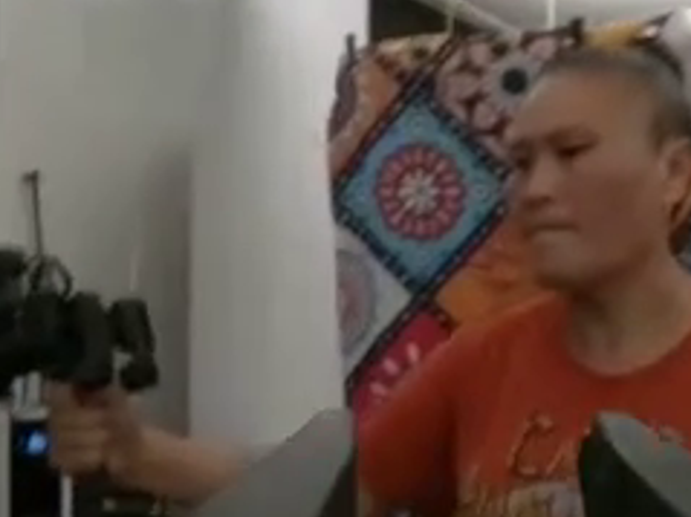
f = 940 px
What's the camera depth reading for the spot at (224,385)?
3.269 metres

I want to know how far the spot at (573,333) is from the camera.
0.915 metres

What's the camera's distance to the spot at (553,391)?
0.906 metres

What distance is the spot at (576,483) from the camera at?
0.851 metres

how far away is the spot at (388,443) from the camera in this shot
1.011 metres

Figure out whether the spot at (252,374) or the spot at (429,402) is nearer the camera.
The spot at (429,402)

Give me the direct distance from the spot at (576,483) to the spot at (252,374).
2.438 metres

